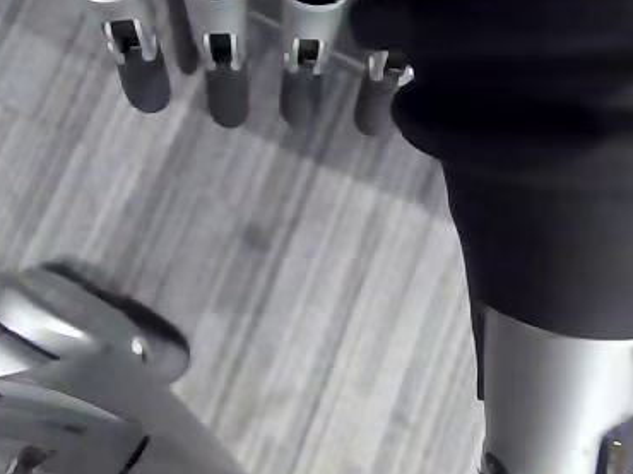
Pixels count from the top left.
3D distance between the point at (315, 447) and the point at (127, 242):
0.32 m.
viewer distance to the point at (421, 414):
0.63 m.
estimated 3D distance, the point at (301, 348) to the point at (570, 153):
0.56 m.
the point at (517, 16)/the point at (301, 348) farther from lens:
The point at (301, 348).
